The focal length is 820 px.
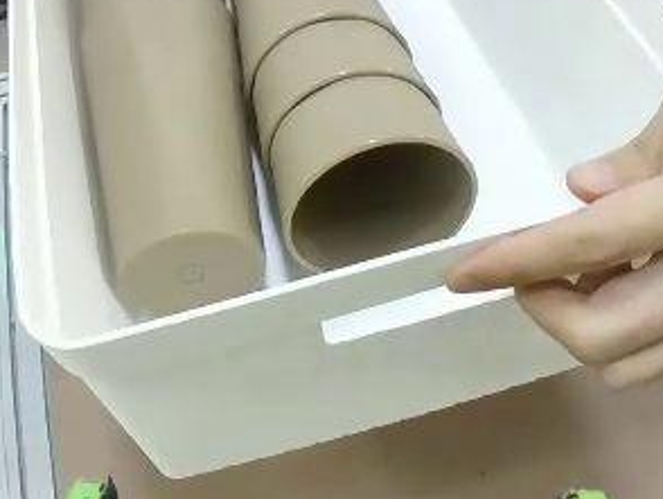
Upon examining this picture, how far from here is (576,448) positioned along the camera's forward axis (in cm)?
50.0

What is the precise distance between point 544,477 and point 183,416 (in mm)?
295

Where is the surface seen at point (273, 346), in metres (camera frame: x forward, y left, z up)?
(0.254, 0.018, -0.031)

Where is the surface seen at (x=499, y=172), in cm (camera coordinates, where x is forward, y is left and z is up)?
(39.4, -8.3, 3.8)

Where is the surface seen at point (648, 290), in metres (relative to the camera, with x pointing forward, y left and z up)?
(0.210, -0.087, -0.011)

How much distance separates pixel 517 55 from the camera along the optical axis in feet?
1.350

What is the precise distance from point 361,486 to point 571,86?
10.88 inches

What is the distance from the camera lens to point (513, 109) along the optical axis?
0.421 metres

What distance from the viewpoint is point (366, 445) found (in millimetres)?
511

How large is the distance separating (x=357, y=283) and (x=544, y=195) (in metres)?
0.176

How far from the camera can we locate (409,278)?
0.244 metres

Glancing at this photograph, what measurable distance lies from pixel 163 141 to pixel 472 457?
0.295m

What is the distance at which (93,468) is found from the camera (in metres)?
0.509

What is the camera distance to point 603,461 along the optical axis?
493mm

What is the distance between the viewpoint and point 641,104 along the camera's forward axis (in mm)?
311

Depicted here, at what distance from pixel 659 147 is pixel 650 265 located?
0.113ft

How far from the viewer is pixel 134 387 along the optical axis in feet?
0.835
